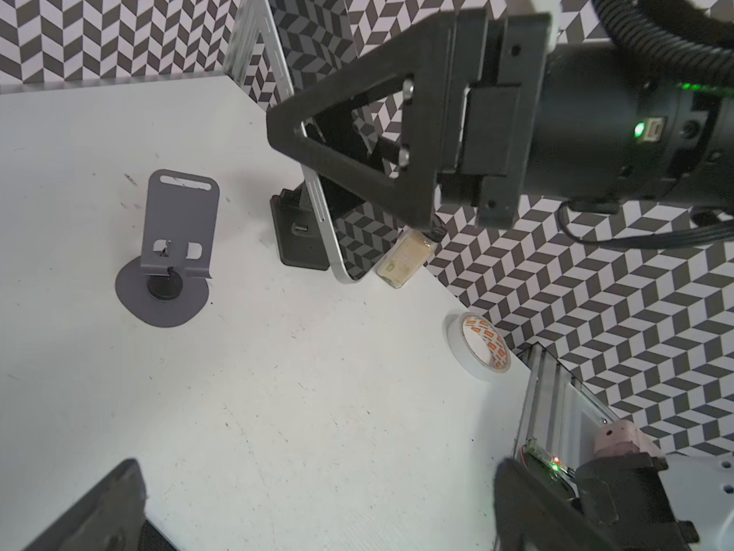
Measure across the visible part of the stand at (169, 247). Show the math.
Physical size ≈ 13.9 cm
Edge pixels: (155, 326), (183, 172)
Apparent size = √((183 − 155)² + (326 − 172)²) = 157 px
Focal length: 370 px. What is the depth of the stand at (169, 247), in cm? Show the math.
Distance from the camera = focal length × physical size / apparent size = 370 × 13.9 / 157 = 32.8 cm
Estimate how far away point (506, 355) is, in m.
0.543
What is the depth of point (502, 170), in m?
0.131
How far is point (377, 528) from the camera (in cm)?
33.3
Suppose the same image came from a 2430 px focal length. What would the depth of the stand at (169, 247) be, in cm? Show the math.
Distance from the camera = focal length × physical size / apparent size = 2430 × 13.9 / 157 = 215.1 cm
